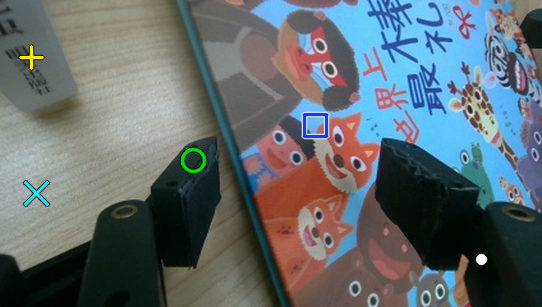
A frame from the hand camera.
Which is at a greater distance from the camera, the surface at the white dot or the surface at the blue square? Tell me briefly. The surface at the blue square, it's more distant.
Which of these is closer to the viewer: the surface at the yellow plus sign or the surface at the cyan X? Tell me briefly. Closer: the surface at the yellow plus sign
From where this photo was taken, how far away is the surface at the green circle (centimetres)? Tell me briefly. I'd say 7.5 centimetres.
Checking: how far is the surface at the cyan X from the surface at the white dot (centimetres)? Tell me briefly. It comes to 12.1 centimetres.
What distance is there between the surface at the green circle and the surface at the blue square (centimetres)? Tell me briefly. Close to 4.7 centimetres.
